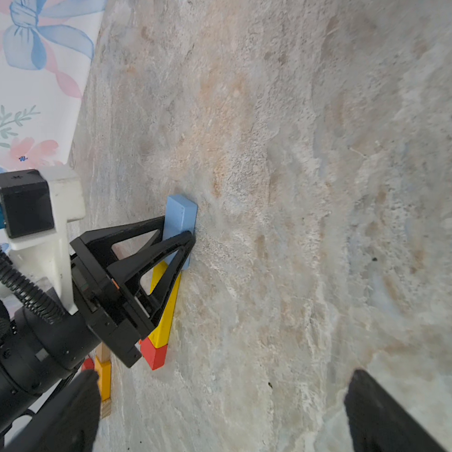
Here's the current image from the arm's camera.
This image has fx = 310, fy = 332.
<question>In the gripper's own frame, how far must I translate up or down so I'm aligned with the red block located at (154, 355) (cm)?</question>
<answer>For the arm to point straight at the red block located at (154, 355), its up/down shift in the end effector's frame is 19.4 cm down.</answer>
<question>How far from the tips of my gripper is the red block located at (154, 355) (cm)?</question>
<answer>The fingertips are 27.2 cm from the red block located at (154, 355).</answer>
